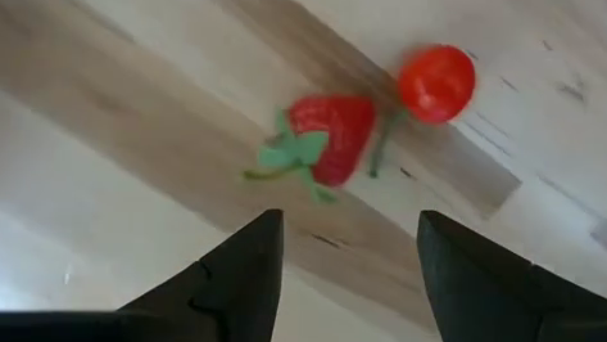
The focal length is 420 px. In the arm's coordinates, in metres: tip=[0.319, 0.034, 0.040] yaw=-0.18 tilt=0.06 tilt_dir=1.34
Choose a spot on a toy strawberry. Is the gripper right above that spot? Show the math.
Toy strawberry: at (331, 144)
Going straight down, the gripper lands at: (348, 172)
Offset right in the picture ≈ -0.007 m
Offset up in the picture ≈ 0.012 m
Picture right, in the arm's axes = (cos(yaw), sin(yaw)) = (cos(-0.18), sin(-0.18)) = (0.984, -0.179)
Picture up, in the arm's axes = (-sin(yaw), cos(yaw)) = (0.179, 0.984)
Move = offset right × picture right + offset up × picture up = -0.007 × (0.984, -0.179) + 0.012 × (0.179, 0.984) = (-0.005, 0.013) m
Goal = tip + move = (0.319, 0.034) + (-0.005, 0.013) = (0.314, 0.047) m
Distance to move = √((-0.005)² + 0.013²) = 0.014 m
Lined up (within 0.02 m)? 0.014 < 0.02, so yes
